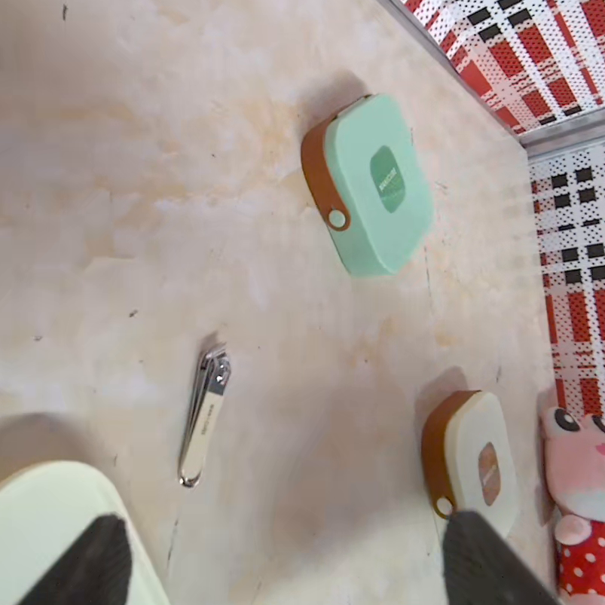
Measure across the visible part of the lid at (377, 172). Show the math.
Actual span ≈ 10.6 cm
Endpoints: (353, 105), (408, 259)
Span in the image = √((408 - 353)² + (259 - 105)²) = 164 px
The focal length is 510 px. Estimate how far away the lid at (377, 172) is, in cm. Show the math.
Distance = focal length · actual span / span in the image = 510 · 10.6 / 164 = 33.0 cm
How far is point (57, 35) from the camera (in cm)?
21.5
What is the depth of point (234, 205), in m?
0.277
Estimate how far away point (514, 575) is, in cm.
7.7
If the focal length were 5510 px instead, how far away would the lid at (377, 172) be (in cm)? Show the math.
Distance = focal length · actual span / span in the image = 5510 · 10.6 / 164 = 356.1 cm
